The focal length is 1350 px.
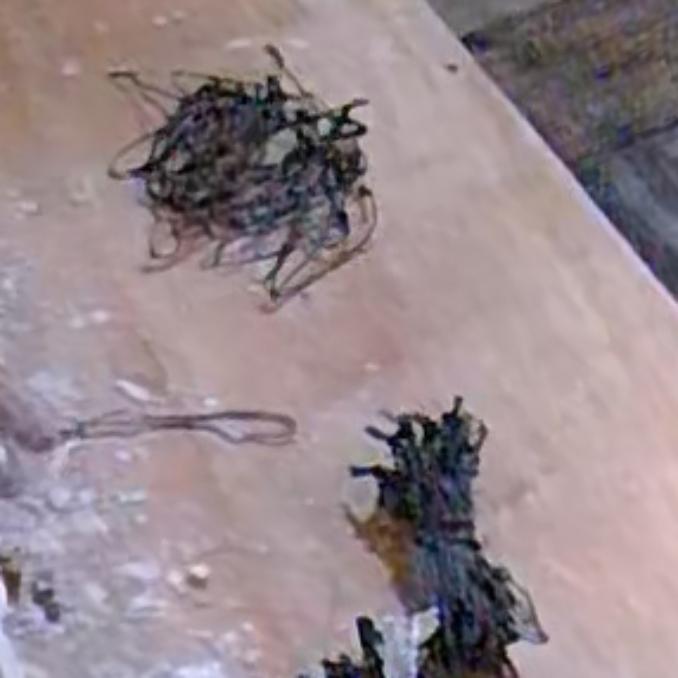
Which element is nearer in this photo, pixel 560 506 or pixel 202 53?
pixel 560 506

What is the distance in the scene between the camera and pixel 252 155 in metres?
0.856

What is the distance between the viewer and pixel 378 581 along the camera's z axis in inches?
27.98

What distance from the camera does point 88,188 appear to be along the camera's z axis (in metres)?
0.834

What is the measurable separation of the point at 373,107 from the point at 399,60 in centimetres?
3.7

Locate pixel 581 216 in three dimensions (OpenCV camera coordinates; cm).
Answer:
(14.0, -7.1, 79.1)

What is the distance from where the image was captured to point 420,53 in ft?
2.901

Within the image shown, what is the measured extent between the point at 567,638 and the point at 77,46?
49.9 centimetres

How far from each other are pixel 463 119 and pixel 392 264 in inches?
4.67

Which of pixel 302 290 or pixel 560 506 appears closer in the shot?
pixel 560 506

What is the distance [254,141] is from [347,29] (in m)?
0.108

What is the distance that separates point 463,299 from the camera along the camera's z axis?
0.780 metres

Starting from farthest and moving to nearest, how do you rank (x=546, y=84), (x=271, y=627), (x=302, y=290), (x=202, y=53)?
(x=546, y=84), (x=202, y=53), (x=302, y=290), (x=271, y=627)

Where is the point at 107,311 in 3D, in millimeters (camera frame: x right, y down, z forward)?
(-133, -16, 772)

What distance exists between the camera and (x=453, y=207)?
826mm

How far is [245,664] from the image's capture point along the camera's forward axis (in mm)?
680

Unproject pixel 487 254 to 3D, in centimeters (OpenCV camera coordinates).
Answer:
(8.5, -4.9, 79.1)

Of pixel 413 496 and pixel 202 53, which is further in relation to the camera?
pixel 202 53

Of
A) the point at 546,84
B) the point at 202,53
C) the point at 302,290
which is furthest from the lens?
the point at 546,84

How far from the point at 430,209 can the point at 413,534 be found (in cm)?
21.6

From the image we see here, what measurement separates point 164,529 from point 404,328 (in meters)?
0.177

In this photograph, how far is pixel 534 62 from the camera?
131.4 cm

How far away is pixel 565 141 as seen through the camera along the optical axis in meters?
1.261
